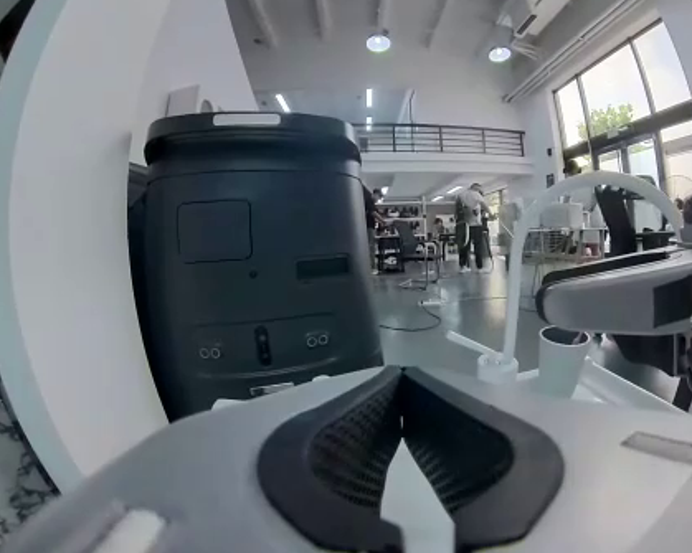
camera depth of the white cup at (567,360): 0.275 meters
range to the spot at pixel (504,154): 5.164 meters
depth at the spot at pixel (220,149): 0.466 meters
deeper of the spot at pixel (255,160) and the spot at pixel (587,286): The spot at pixel (255,160)
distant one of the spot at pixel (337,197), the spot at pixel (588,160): The spot at pixel (588,160)
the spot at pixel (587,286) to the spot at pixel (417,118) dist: 6.407 meters
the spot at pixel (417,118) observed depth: 5.042 meters
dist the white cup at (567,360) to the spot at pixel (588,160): 6.382 meters
